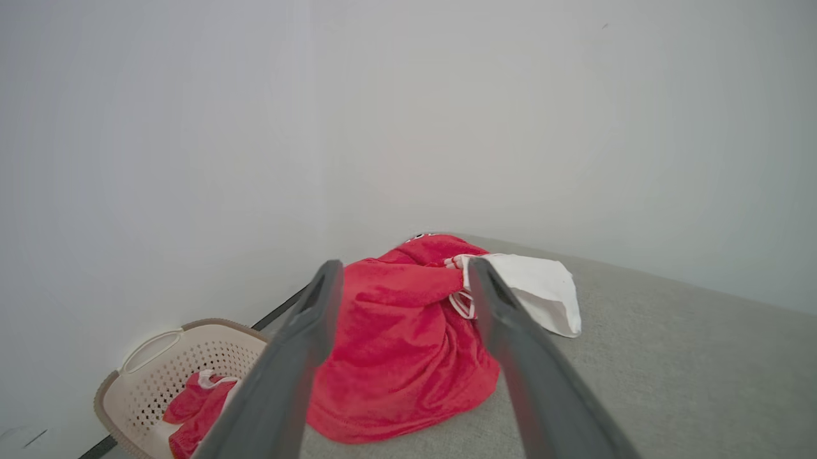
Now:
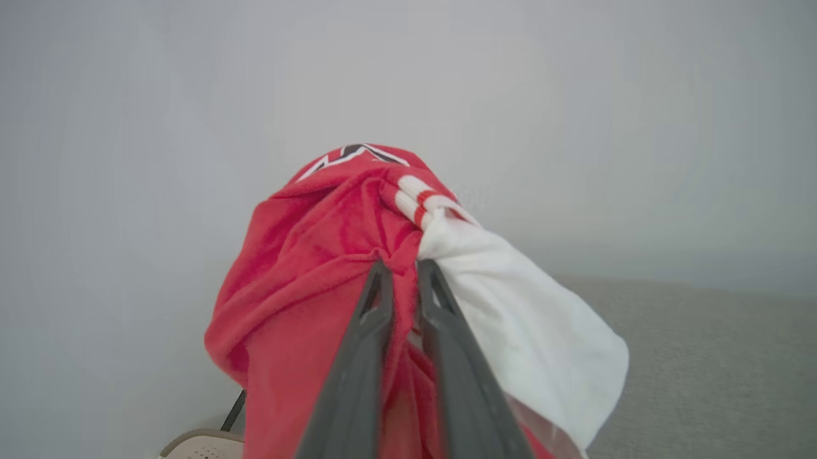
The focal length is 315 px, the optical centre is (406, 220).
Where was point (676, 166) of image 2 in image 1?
[652, 152]
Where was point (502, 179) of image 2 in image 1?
[519, 157]
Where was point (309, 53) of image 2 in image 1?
[397, 50]
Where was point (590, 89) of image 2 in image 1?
[587, 87]
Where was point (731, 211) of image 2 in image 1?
[699, 196]
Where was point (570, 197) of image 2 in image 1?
[571, 176]
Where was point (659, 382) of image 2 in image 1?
[627, 271]
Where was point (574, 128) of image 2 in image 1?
[575, 117]
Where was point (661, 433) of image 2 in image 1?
[625, 290]
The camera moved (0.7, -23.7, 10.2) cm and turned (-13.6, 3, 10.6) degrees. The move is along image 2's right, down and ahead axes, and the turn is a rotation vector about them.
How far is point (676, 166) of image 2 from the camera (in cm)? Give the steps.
Match in image 1: (652, 152)
Lens distortion: too large to triangulate
Estimated depth ≈ 38.5 cm
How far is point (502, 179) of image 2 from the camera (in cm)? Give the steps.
Match in image 1: (519, 157)
Lens distortion: small
With the camera's turn undone = (519, 157) rotated by (13.6, -3, -10.6) degrees = (488, 56)
Shift in y = 56 − 179 = -123 px
Pixels from centre = 56 − 220 = -164 px
Depth = (focal length × move down − pixels from centre × move ahead) / shift = (315 × (-23.7) − (-164) × 10.2) / (-123) = (-7465.5 − (-1672.8)) / (-123) = -5792.7 / (-123) = 47.1 cm
